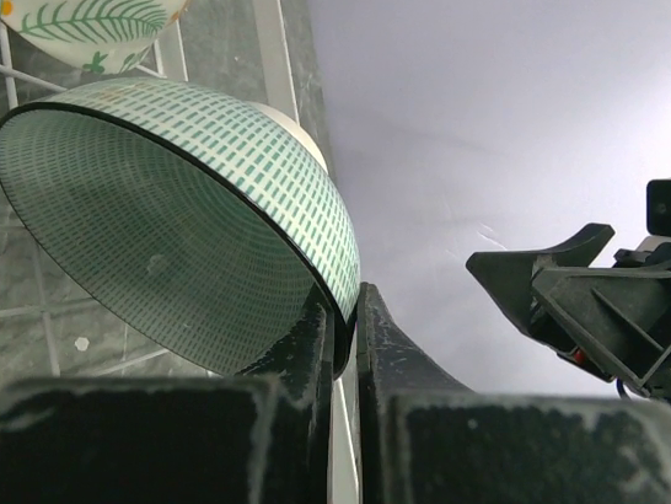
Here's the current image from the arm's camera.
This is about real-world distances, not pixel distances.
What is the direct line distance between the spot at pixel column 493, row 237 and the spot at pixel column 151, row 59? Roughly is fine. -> 51 centimeters.
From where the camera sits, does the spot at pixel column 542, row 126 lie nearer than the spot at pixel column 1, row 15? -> No.
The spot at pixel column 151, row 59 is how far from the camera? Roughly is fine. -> 31 centimeters.
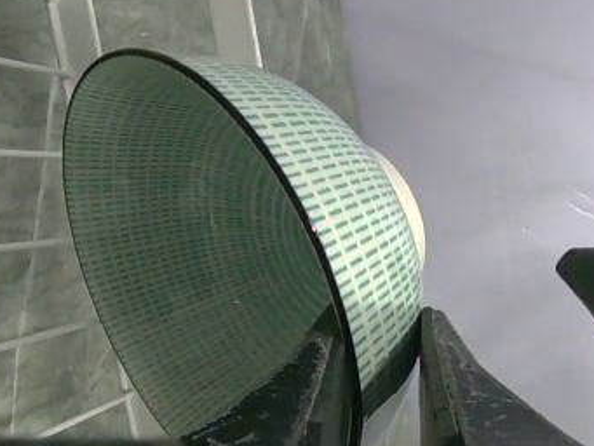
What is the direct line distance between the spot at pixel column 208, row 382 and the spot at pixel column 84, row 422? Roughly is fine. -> 10 centimeters.
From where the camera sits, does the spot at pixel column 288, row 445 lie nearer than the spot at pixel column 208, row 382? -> Yes.
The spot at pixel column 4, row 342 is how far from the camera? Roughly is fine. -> 25 centimeters.
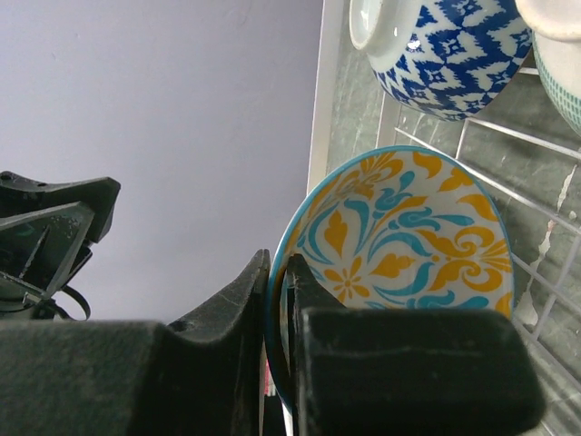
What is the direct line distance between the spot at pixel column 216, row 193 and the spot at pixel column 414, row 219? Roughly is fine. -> 57 centimeters.
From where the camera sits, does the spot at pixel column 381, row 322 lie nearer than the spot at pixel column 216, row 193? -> Yes.
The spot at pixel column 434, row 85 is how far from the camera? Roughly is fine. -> 17 centimeters.
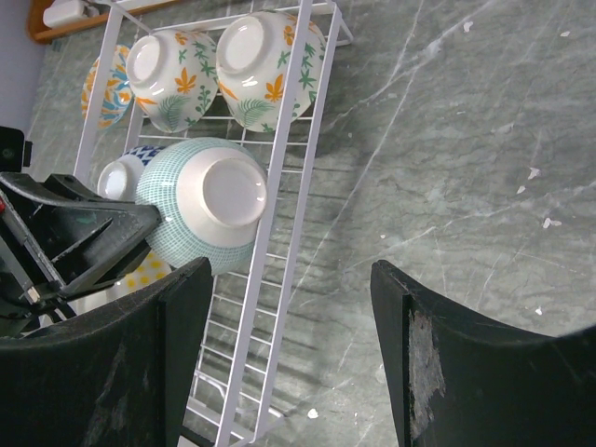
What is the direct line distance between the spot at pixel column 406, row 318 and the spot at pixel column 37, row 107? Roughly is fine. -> 83 centimeters.
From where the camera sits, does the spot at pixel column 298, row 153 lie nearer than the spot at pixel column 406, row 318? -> No.
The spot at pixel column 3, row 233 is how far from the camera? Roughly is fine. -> 25 centimeters.
